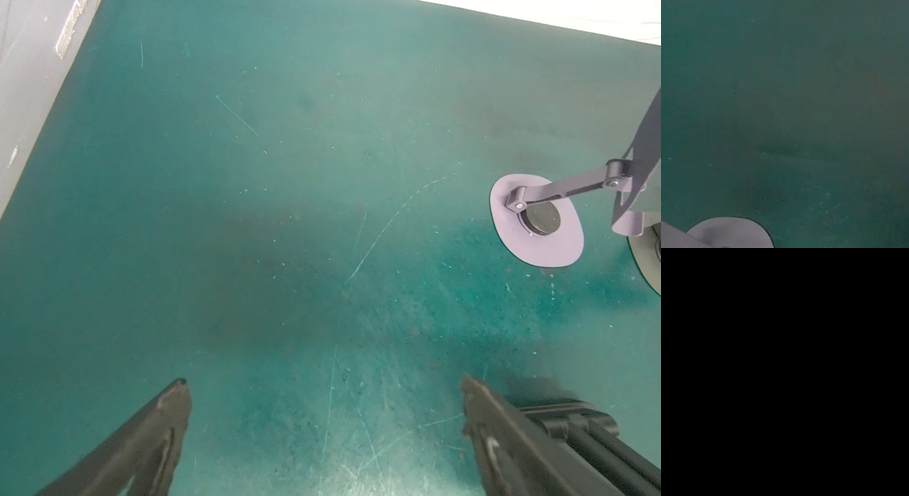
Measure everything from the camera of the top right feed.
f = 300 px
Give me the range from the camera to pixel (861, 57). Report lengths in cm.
approx. 27.1 centimeters
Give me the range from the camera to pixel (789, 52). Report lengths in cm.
approx. 29.9 centimeters
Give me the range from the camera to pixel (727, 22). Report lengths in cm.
approx. 33.5 centimeters
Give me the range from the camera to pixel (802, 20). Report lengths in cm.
approx. 30.7 centimeters
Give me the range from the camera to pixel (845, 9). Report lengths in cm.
approx. 29.5 centimeters
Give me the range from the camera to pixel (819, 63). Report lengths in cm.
approx. 28.4 centimeters
